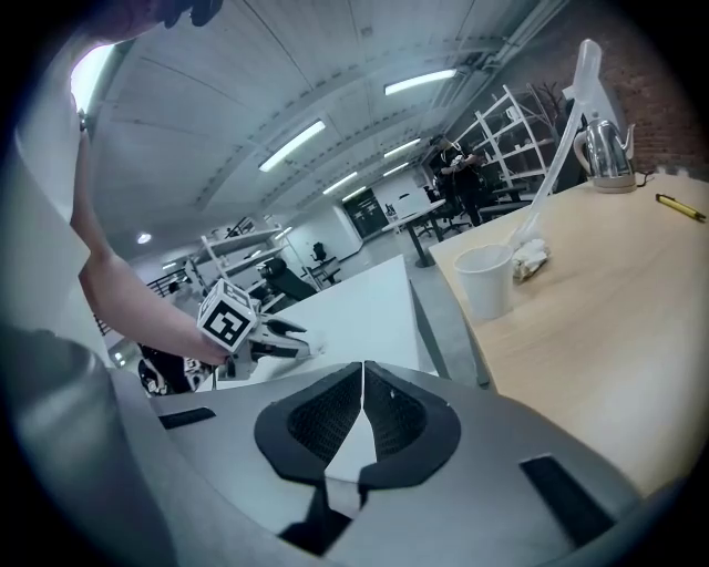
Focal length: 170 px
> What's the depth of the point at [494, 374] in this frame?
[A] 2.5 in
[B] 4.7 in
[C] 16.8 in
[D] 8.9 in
B
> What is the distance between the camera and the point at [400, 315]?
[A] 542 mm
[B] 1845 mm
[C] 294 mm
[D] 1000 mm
C
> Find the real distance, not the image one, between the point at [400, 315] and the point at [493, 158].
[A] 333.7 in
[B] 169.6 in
B
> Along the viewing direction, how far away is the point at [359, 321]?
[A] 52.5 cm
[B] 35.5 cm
B
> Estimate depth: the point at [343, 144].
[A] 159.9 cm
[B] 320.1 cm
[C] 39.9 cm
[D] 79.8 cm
B
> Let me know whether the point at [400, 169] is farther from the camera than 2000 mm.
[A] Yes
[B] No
A
